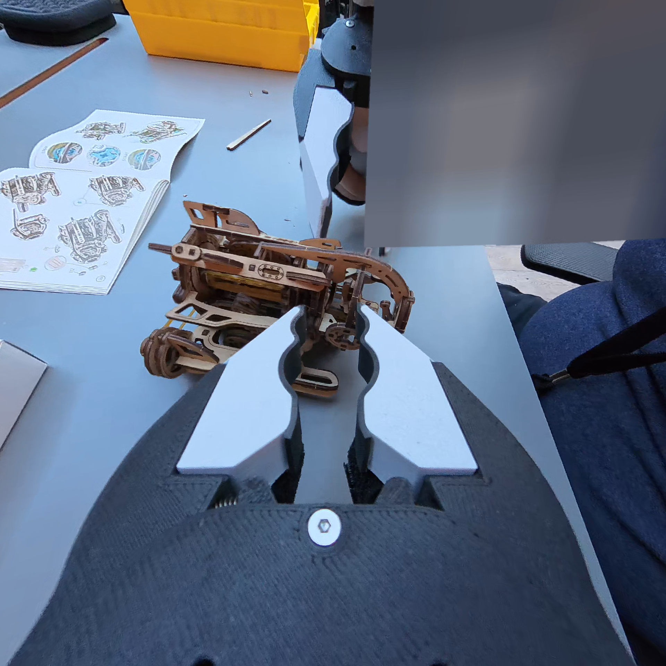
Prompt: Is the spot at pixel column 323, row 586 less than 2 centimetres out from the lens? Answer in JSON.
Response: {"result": false}

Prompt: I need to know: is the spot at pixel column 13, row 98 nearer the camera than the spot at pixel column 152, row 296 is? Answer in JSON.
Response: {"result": false}

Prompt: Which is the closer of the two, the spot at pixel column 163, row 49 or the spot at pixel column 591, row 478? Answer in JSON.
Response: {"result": "spot at pixel column 591, row 478"}

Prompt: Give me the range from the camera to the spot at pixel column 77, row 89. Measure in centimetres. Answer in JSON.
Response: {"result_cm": 39.5}

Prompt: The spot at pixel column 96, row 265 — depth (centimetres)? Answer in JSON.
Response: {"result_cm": 22.9}

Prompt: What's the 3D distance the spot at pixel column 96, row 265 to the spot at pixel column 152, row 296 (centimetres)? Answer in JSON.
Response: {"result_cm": 5.8}

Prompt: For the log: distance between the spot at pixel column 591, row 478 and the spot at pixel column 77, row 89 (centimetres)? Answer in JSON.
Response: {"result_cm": 73.3}

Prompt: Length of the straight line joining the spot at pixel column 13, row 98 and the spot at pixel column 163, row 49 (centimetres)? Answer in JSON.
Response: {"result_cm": 24.1}

